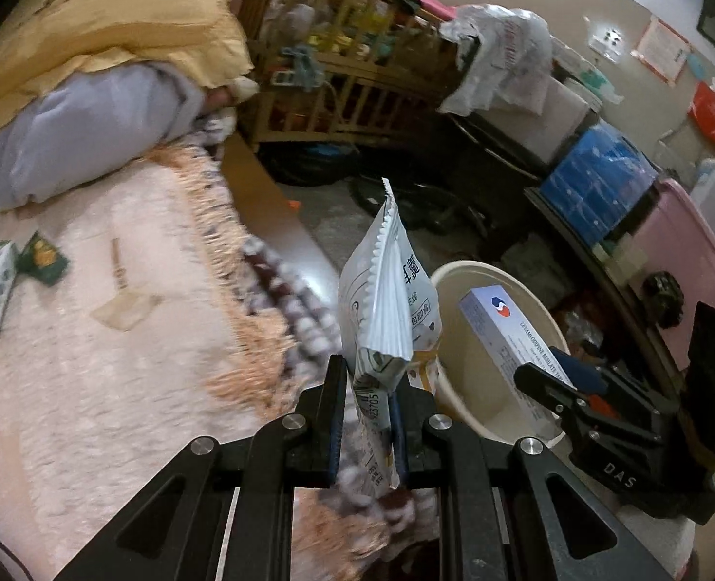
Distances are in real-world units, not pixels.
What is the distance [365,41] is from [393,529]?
3.751ft

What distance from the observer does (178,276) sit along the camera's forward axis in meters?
0.227

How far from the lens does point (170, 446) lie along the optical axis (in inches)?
5.81

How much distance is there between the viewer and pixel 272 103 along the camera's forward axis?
2.599 feet

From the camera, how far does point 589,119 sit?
740 millimetres

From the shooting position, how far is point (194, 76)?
251 mm

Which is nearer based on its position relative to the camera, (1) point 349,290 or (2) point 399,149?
(1) point 349,290

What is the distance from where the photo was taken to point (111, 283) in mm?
206

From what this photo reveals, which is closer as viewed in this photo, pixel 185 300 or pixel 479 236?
pixel 185 300

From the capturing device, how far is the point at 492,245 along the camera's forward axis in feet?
3.414

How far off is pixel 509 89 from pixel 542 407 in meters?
1.086

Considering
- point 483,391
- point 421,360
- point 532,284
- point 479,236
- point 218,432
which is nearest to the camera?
point 421,360

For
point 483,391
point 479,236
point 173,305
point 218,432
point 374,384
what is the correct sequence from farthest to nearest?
point 479,236
point 483,391
point 173,305
point 218,432
point 374,384

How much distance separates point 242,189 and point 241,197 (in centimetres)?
1.8

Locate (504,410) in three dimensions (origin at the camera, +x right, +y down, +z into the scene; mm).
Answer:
(243, 200, 427)

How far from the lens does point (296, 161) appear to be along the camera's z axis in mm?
1029

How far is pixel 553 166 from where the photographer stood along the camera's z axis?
860 mm

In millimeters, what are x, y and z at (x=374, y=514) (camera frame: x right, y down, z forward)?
(11, 155, 166)

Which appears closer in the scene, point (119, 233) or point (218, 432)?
point (218, 432)

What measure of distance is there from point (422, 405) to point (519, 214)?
104.8cm

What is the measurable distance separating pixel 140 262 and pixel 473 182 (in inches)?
53.68

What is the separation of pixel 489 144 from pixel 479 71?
0.941 feet

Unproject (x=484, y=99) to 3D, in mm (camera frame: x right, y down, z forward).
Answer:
(424, -647, 794)
